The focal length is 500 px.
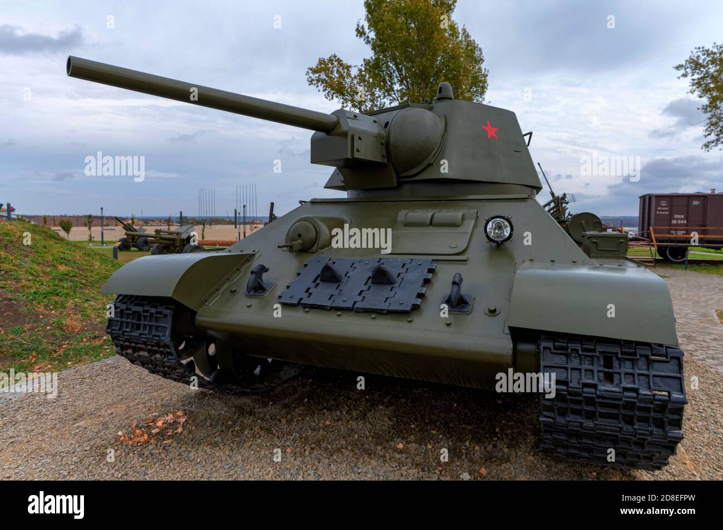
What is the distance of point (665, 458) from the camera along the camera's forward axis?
3.17 metres

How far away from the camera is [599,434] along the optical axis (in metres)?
3.12

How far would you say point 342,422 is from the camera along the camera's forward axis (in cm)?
511

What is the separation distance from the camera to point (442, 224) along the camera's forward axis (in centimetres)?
482

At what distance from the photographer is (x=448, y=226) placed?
4.79 m

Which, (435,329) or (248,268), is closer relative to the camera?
(435,329)

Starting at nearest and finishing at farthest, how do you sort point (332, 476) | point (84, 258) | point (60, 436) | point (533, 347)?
point (533, 347)
point (332, 476)
point (60, 436)
point (84, 258)

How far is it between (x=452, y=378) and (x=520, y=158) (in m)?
3.43

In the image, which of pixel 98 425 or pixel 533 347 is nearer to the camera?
pixel 533 347

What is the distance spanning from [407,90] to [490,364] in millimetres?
15945

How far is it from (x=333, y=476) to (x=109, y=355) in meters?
5.34

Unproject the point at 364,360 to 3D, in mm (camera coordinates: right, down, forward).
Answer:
(25, 786, 4121)

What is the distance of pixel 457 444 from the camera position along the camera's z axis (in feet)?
15.3

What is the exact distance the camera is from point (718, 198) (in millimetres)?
22250

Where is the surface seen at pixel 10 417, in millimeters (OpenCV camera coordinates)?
(-3787, 1649, 5402)

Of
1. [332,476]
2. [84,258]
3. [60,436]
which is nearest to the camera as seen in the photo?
[332,476]

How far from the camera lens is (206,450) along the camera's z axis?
14.9 ft

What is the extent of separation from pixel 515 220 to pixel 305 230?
2.04m

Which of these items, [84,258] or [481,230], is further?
[84,258]

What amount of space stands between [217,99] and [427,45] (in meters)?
14.3

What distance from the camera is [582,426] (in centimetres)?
310
